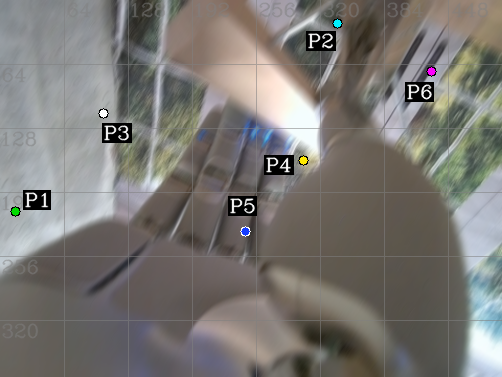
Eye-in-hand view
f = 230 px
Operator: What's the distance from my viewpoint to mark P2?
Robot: 48.0 cm.
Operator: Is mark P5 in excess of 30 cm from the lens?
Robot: No.
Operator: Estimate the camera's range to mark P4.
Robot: 61.2 cm.
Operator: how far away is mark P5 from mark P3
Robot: 76.3 cm.
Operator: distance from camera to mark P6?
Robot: 48.1 cm.
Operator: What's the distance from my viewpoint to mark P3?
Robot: 69.2 cm.
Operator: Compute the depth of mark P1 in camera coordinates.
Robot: 55.3 cm.
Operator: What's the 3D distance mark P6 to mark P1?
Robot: 97.7 cm.
